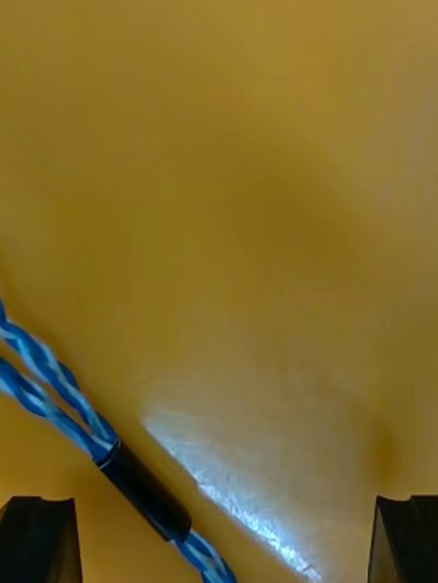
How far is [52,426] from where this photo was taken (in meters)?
0.115

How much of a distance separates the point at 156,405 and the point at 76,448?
0.056 ft

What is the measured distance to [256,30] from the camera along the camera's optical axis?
8.2 cm

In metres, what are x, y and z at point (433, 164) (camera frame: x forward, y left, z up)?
(0.089, -0.030, 0.017)

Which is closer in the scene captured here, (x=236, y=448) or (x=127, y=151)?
(x=127, y=151)

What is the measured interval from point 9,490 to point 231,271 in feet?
0.195

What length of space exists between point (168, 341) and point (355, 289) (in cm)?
3.0

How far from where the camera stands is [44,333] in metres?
0.106

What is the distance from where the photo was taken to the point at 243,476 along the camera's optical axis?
0.117 m

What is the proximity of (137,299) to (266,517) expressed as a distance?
47 mm

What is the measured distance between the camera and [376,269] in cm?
9.7

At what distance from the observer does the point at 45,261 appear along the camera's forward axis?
0.330 ft

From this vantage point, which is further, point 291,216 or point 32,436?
point 32,436

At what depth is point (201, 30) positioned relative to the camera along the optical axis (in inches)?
3.26

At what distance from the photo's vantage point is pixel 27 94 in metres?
0.089

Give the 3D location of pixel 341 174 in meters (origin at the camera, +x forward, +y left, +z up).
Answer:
(0.091, -0.017, 0.016)

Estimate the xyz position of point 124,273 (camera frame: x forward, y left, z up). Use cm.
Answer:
(10.0, 1.4, 0.3)

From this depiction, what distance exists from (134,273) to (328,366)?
0.033 m

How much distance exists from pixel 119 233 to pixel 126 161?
11mm

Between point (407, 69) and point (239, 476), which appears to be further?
point (239, 476)

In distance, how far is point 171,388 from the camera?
0.110 metres
